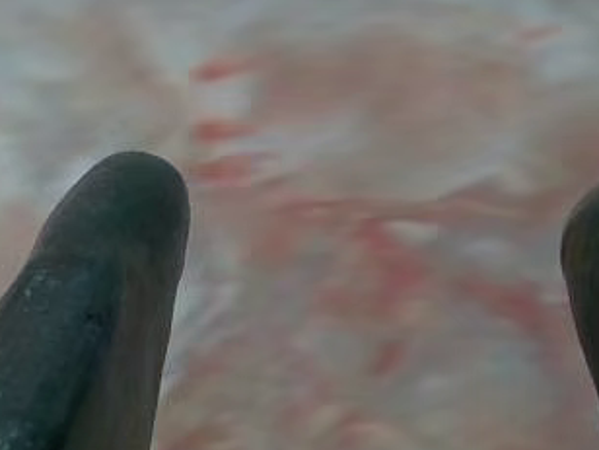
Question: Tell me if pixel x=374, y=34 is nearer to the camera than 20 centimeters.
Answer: no

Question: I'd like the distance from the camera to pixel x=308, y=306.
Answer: approximately 35.2 centimeters

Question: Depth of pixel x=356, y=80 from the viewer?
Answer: approximately 28.5 centimeters

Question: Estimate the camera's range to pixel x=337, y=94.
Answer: approximately 28.6 centimeters

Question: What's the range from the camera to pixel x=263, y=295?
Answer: approximately 33.4 centimeters

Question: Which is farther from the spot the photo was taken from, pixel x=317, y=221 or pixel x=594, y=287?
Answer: pixel x=317, y=221

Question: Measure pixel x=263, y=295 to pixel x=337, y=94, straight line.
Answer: approximately 9.6 centimeters

